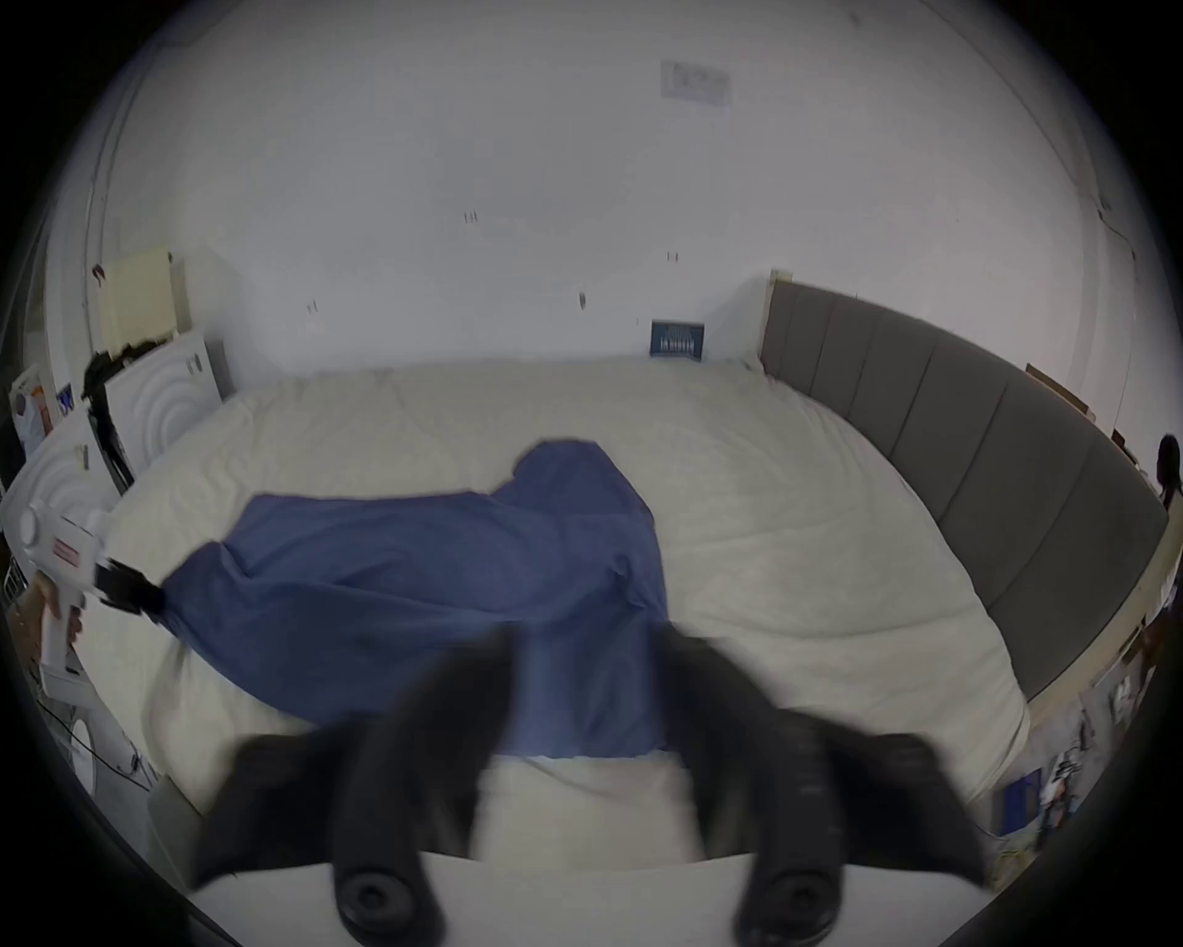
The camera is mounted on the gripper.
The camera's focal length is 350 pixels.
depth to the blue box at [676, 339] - 1.072 m
